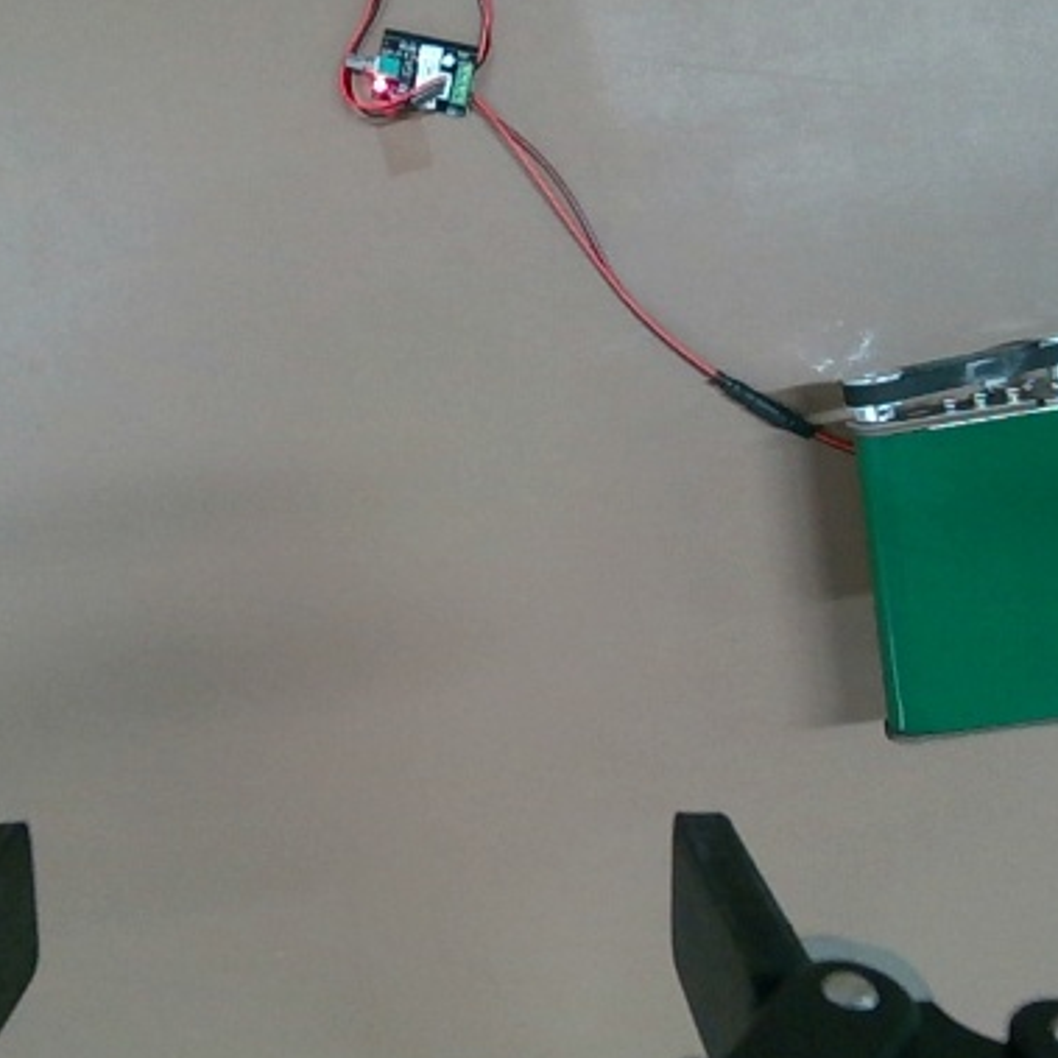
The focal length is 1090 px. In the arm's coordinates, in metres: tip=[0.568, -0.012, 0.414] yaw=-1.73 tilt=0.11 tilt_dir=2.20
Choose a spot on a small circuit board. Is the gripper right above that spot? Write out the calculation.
Small circuit board: at (425, 76)
Going straight down, the gripper lands at: (471, 419)
Gap right in the picture ≈ -0.021 m
Gap up in the picture ≈ 0.175 m
Picture right, in the arm's axes = (cos(yaw), sin(yaw)) = (cos(-1.73), sin(-1.73)) = (-0.159, -0.987)
Picture up, in the arm's axes = (-sin(yaw), cos(yaw)) = (0.987, -0.159)
Move = gap right × picture right + gap up × picture up = -0.021 × (-0.159, -0.987) + 0.175 × (0.987, -0.159) = (0.176, -0.007) m
Goal = tip + move = (0.568, -0.012) + (0.176, -0.007) = (0.744, -0.019) m
Length of the move = √(0.176² + (-0.007)²) = 0.176 m
Lined up (within 0.02 m)? 0.176 ≥ 0.02, so no
